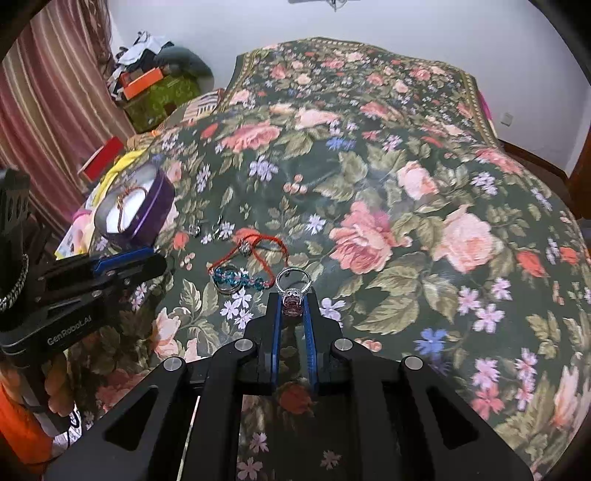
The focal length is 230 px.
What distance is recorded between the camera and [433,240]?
11.7 centimetres

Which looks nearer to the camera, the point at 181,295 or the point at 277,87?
the point at 181,295

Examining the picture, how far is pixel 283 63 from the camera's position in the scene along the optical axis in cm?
48.7

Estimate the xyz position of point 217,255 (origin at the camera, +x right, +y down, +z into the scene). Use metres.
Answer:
(-0.055, 0.008, 0.171)

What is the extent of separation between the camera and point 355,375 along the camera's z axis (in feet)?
0.20

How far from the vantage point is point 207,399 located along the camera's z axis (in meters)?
0.05

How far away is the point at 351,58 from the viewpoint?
487mm

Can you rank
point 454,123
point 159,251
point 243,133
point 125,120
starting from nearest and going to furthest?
point 159,251
point 243,133
point 454,123
point 125,120

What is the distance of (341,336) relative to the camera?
0.08 meters

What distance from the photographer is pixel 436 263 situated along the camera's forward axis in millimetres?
106

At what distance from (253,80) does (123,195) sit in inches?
18.03

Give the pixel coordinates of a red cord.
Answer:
(258,240)

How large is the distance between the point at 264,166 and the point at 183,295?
0.407 ft

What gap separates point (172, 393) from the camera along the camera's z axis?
0.05 meters

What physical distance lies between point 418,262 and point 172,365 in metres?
0.13

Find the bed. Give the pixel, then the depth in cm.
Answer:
(424,155), 15.9 cm

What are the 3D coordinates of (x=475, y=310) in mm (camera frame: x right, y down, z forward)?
(87, 30, 76)

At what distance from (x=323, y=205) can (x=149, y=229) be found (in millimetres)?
159

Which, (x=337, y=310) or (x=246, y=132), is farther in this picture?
(x=246, y=132)
